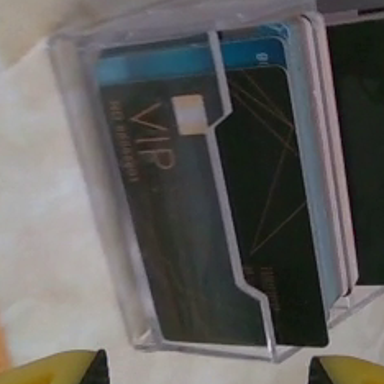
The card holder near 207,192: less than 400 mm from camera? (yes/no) yes
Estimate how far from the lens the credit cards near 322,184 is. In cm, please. Maybe 17.7 cm.
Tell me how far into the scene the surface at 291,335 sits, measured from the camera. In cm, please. It's roughly 19.0 cm from the lens.
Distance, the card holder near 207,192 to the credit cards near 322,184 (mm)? ~32 mm
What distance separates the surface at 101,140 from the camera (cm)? I'd estimate 19.4 cm.
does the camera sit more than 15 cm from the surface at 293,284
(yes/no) yes
